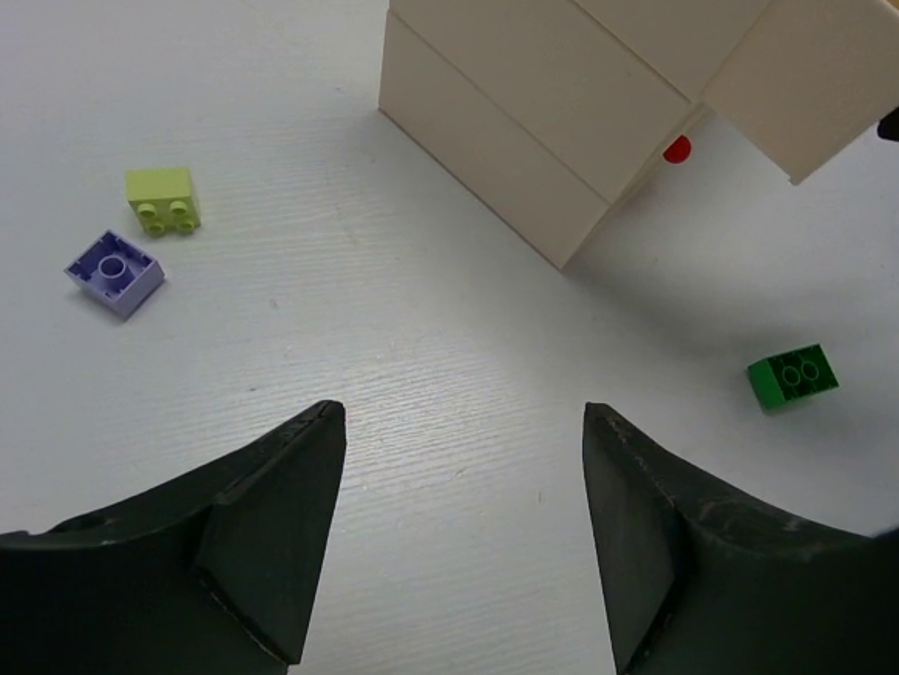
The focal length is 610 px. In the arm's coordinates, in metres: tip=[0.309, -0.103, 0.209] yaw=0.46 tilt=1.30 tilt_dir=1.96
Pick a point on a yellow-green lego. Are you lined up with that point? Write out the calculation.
Yellow-green lego: pixel (162, 201)
Going straight down, the gripper lands at: (382, 520)
Gap right in the picture: about -0.134 m
Gap up in the picture: about 0.159 m
Picture right, in the arm's axes = (cos(yaw), sin(yaw)) = (cos(0.46), sin(0.46)) = (0.896, 0.444)
Picture up, in the arm's axes = (-sin(yaw), cos(yaw)) = (-0.444, 0.896)
Move = gap right * picture right + gap up * picture up = -0.134 * (0.896, 0.444) + 0.159 * (-0.444, 0.896) = (-0.191, 0.083) m
Target = tip + move = (0.309, -0.103) + (-0.191, 0.083) = (0.118, -0.020) m
Distance to move = sqrt((-0.191)^2 + 0.083^2) = 0.208 m
Lined up (within 0.02 m)? 0.208 >= 0.02, so no
